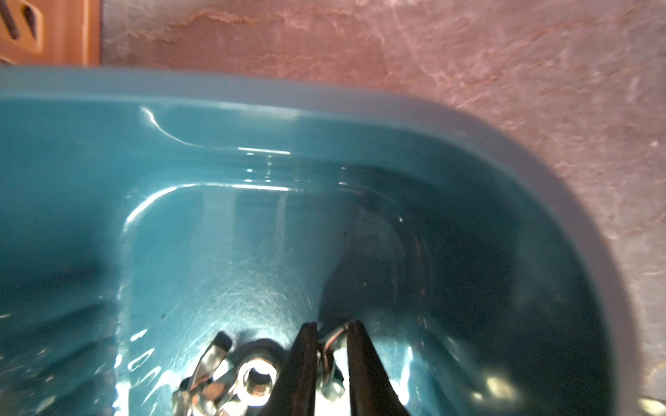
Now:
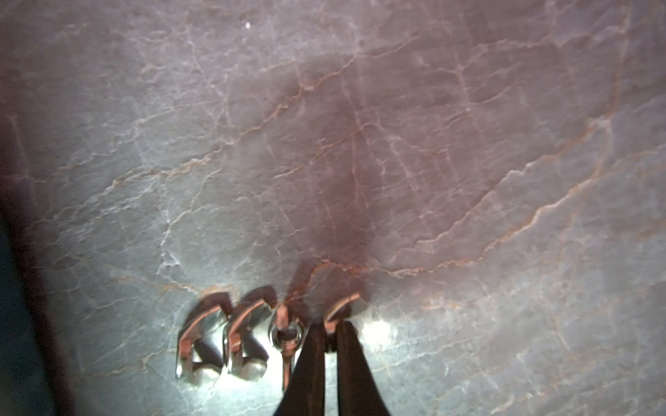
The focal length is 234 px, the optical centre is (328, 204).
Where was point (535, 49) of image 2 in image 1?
out of view
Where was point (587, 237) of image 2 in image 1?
out of view
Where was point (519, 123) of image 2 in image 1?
out of view
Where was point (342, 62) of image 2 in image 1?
out of view
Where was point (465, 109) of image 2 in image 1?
out of view
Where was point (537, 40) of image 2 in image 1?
out of view
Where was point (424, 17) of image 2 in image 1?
out of view
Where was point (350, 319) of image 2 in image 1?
on the gripper
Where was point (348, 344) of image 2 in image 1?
on the gripper
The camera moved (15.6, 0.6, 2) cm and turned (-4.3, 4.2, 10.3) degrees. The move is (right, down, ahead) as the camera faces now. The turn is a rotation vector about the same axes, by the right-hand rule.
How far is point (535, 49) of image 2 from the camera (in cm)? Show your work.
Match in image 1: out of view, so can't triangulate
Depth by eye ≈ 9.5 cm
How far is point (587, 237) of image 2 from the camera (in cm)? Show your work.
Match in image 1: out of view, so can't triangulate
Depth by eye ≈ 10.6 cm
